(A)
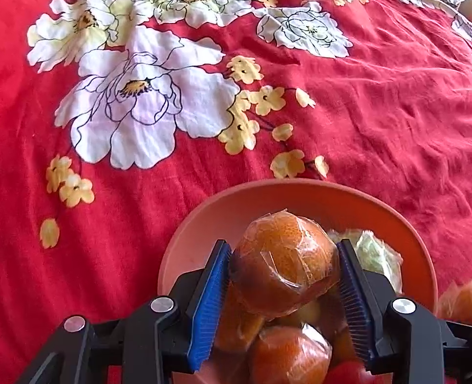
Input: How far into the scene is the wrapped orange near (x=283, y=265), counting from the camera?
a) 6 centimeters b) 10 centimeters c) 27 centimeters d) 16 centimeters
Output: b
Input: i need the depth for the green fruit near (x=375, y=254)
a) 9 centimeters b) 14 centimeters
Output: b
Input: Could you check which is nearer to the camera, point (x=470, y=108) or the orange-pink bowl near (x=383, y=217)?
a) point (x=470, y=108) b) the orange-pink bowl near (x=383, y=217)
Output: b
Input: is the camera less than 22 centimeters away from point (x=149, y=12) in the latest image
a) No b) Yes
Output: a
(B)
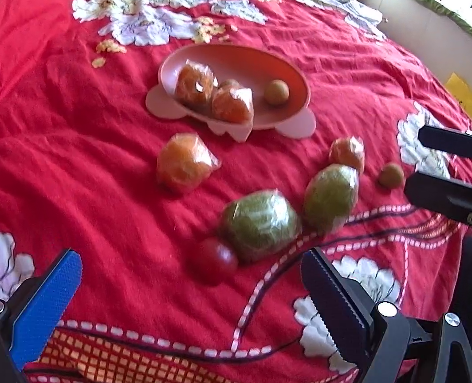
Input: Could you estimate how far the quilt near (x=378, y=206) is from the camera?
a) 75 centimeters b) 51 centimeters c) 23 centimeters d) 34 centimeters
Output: c
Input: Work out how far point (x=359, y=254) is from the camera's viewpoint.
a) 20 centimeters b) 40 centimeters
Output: a
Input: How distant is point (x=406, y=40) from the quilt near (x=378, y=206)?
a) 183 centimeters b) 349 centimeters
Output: a
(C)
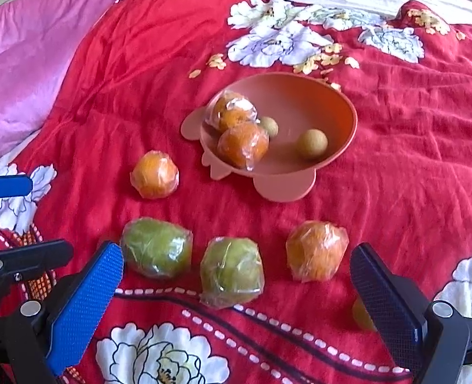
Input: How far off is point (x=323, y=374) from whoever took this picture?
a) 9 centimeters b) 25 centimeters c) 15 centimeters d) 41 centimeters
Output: c
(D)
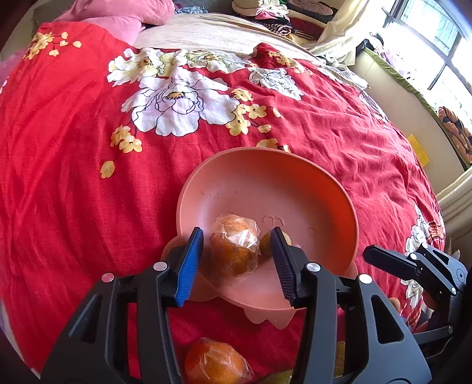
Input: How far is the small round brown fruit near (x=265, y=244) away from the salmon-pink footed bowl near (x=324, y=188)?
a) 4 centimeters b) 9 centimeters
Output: b
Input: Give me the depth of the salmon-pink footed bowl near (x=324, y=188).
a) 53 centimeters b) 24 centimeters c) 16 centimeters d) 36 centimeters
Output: c
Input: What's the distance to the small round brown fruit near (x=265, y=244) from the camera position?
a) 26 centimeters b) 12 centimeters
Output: b
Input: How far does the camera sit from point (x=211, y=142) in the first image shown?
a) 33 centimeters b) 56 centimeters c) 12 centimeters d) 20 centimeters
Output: d
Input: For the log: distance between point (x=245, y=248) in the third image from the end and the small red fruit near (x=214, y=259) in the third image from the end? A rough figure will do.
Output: 2 centimeters.
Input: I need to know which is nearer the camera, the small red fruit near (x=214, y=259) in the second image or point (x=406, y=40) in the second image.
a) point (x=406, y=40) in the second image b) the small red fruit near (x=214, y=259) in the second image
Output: b
